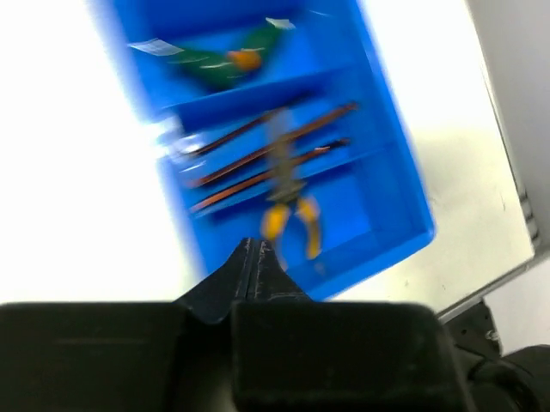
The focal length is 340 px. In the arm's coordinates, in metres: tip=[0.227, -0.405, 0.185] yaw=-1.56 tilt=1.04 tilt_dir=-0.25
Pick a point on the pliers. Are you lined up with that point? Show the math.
Pliers: pixel (287, 197)
Spot straight below the gripper: (212, 245)
Error right in the image ≈ 0.067 m
Error up in the image ≈ 0.038 m
Image right, in the arm's axes = (cos(yaw), sin(yaw)) = (cos(-1.56), sin(-1.56)) = (0.011, -1.000)
Image up, in the arm's axes = (-sin(yaw), cos(yaw)) = (1.000, 0.011)
Move = error right * image right + error up * image up = 0.067 * (0.011, -1.000) + 0.038 * (1.000, 0.011) = (0.039, -0.067) m
New position = tip + move = (0.227, -0.405) + (0.039, -0.067) = (0.266, -0.472) m
Length of the move = sqrt(0.039^2 + (-0.067)^2) = 0.078 m
Lined up (within 0.02 m)? 0.078 >= 0.02, so no
